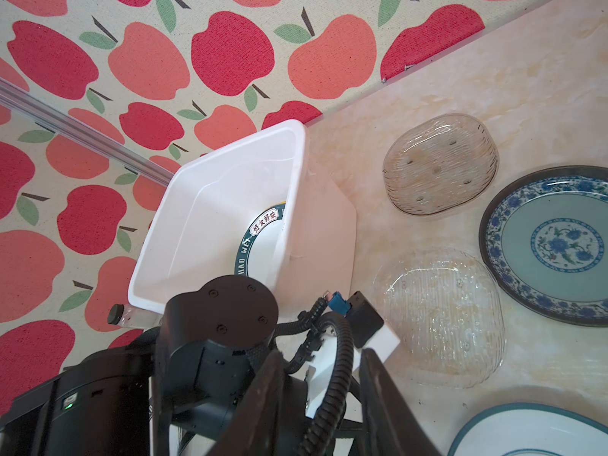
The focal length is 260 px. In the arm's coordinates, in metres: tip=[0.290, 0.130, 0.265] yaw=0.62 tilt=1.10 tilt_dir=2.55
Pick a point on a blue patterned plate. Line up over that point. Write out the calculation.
Blue patterned plate: at (578, 244)
Going straight down, the gripper lands at: (450, 376)
Gap right in the image: about 0.144 m
Gap up in the image: about 0.107 m
Image right, in the arm's axes = (cos(yaw), sin(yaw)) = (cos(0.62), sin(0.62)) = (0.814, 0.581)
Image up, in the arm's axes = (-sin(yaw), cos(yaw)) = (-0.581, 0.814)
Move = gap right * image right + gap up * image up = 0.144 * (0.814, 0.581) + 0.107 * (-0.581, 0.814) = (0.055, 0.171) m
Target = tip + move = (0.290, 0.130) + (0.055, 0.171) = (0.345, 0.301) m
Length of the move = sqrt(0.055^2 + 0.171^2) = 0.180 m
Already lined up (within 0.02 m)? 0.180 >= 0.02, so no
